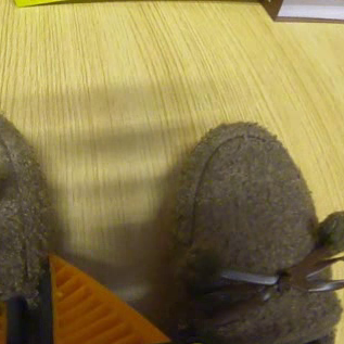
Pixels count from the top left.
From the camera, how far is the spot at <47, 331> in cm?
Answer: around 9.3 cm
From the camera, how far is the spot at <181, 86> in cm?
Answer: around 25.3 cm
From the camera, how far is the light wooden tabletop at <108, 70> in cm?
Answer: around 25.1 cm
From the camera, how far is the spot at <58, 293> in cm?
Answer: around 11.5 cm
From the camera, how far is the spot at <36, 115> in cm?
Answer: around 22.6 cm
